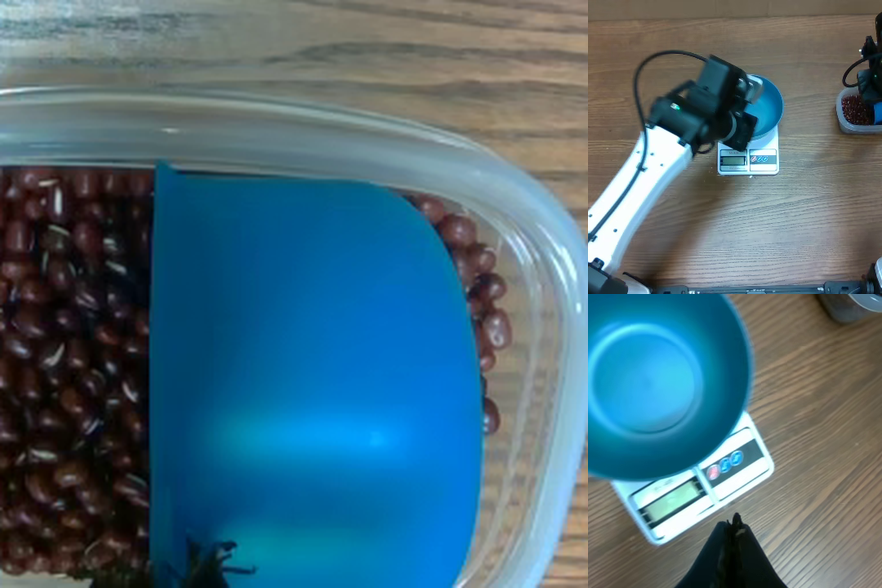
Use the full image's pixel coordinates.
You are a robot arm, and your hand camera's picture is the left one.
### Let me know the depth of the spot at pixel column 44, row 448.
145 mm

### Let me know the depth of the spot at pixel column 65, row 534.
151 mm

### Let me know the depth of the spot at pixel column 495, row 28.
206 mm

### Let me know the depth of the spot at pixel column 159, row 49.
183 mm

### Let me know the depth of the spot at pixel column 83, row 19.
176 mm

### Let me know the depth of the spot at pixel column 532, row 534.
157 mm

